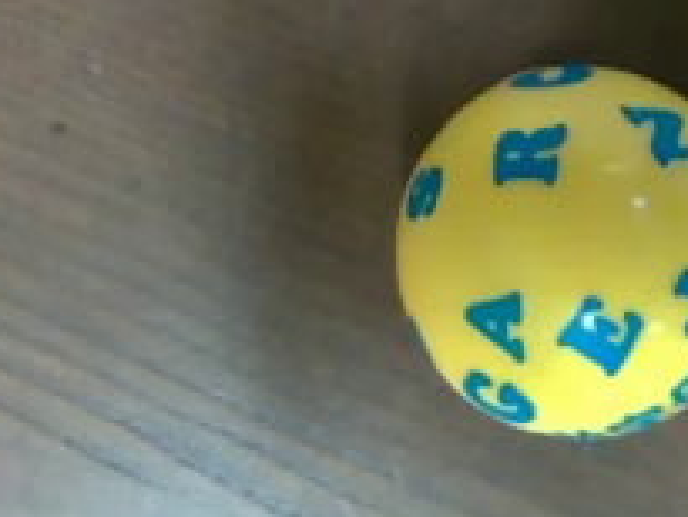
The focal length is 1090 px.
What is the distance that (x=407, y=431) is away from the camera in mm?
230

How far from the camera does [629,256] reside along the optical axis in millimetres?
167

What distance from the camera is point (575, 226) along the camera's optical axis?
6.61 inches

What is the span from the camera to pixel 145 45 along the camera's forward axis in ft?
0.775

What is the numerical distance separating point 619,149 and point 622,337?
2.9 centimetres

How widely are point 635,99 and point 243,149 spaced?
0.291 ft

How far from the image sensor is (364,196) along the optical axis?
23.3cm

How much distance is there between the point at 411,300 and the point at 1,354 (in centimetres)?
9.5

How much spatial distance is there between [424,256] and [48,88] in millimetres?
99

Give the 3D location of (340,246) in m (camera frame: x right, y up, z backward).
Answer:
(0.000, 0.002, -0.232)

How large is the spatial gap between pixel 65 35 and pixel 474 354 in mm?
117

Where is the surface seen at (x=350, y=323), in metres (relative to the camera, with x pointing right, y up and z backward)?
(0.002, -0.014, -0.231)

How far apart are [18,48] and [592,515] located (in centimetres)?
15.7

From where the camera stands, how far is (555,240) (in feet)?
0.553

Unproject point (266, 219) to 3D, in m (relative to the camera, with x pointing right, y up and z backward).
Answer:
(-0.016, 0.008, -0.233)

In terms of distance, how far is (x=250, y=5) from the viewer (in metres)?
0.236

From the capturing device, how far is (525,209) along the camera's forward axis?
171 mm

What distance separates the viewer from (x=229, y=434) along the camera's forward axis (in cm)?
23.1
